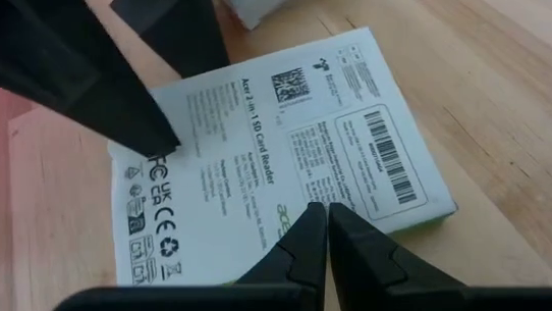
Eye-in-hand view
range to point (9, 85) = 0.094 m
camera depth of point (257, 155) = 0.117 m
measured depth of point (156, 95) = 0.129 m
point (345, 62) distance from lens = 0.125 m
direct distance point (103, 111)–point (257, 155) = 0.049 m
direct distance point (345, 62)–point (367, 72) = 0.009 m
point (367, 72) camera depth = 0.122 m
farthest of point (103, 111) and point (352, 103) = Point (352, 103)
